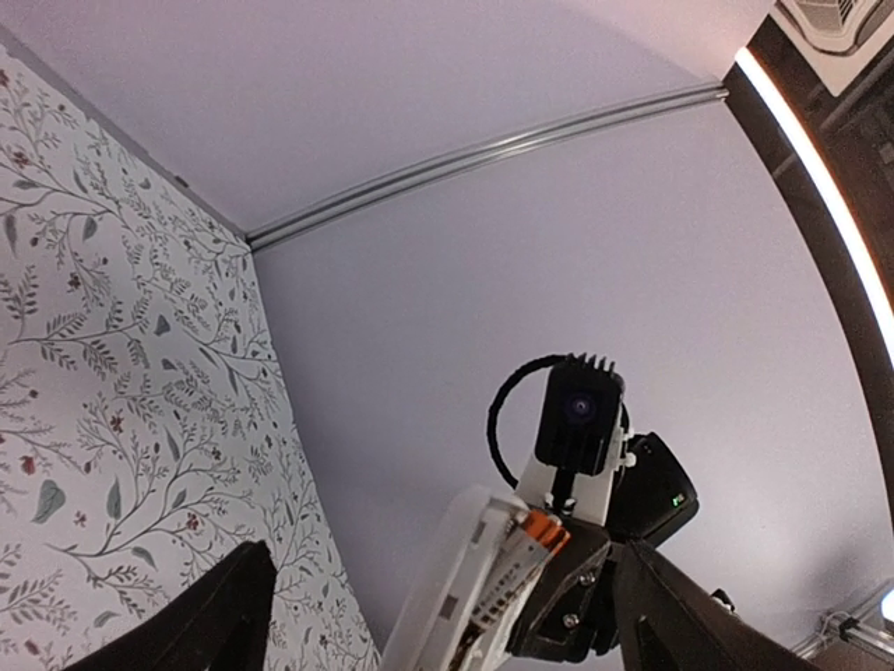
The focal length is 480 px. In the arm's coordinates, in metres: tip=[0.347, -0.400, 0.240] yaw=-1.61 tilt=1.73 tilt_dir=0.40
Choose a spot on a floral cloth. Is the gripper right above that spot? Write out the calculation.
Floral cloth: pixel (150, 448)
Spot straight below the gripper: (444, 575)
Error right in the picture ~ -0.047 m
Error up in the picture ~ 0.230 m
Picture right, in the arm's axes = (cos(yaw), sin(yaw)) = (cos(-1.61), sin(-1.61)) = (-0.039, -0.999)
Picture up, in the arm's axes = (-sin(yaw), cos(yaw)) = (0.999, -0.039)
Move = error right * picture right + error up * picture up = -0.047 * (-0.039, -0.999) + 0.230 * (0.999, -0.039) = (0.232, 0.038) m
New position = tip + move = (0.347, -0.400) + (0.232, 0.038) = (0.579, -0.362) m
Distance to move = sqrt(0.232**2 + 0.038**2) = 0.235 m
Lined up (within 0.02 m)? 0.235 >= 0.02, so no
